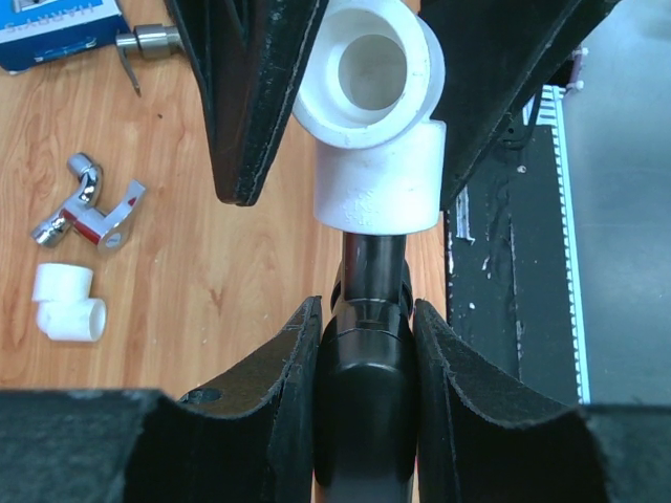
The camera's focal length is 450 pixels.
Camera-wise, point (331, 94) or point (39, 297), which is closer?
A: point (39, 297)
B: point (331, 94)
B
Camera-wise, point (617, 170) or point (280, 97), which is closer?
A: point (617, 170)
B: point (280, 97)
B
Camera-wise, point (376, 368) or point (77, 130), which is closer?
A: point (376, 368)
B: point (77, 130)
A
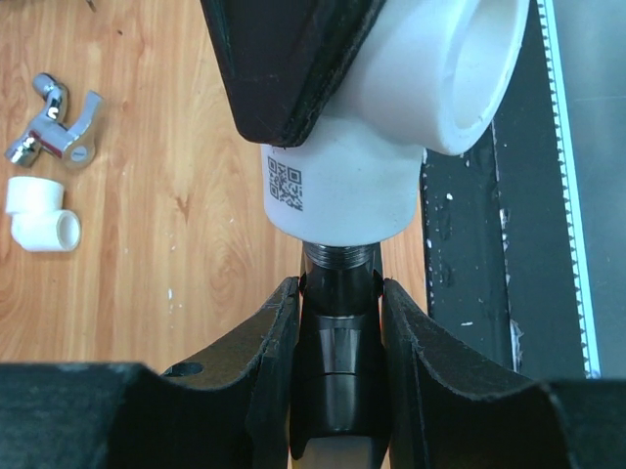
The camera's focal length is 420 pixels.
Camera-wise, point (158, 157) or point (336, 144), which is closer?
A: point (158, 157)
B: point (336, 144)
B
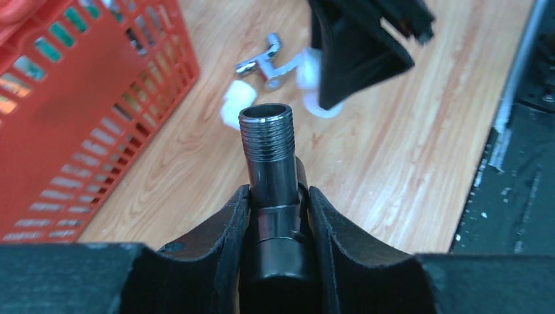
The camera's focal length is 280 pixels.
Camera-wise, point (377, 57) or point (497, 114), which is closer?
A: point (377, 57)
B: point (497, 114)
A
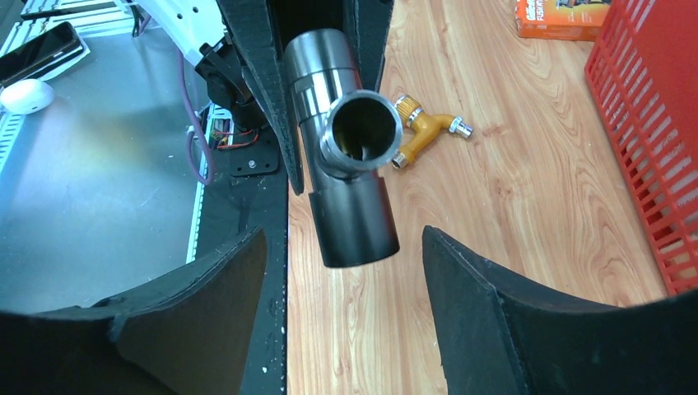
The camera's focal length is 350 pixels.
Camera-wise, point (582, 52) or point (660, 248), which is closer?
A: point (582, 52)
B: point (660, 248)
B
